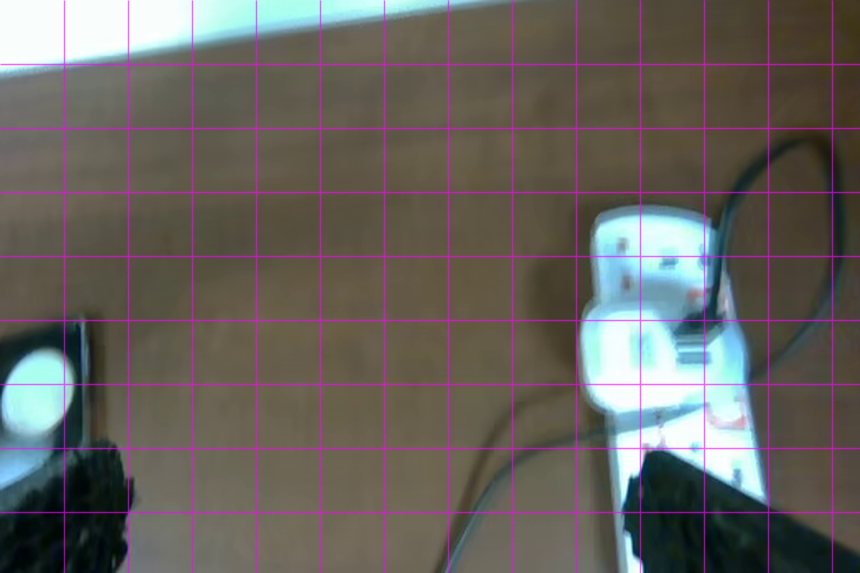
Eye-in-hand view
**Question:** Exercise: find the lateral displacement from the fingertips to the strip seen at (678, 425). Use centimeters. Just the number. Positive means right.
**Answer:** 14

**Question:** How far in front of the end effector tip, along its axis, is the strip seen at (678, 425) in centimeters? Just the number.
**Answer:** 13

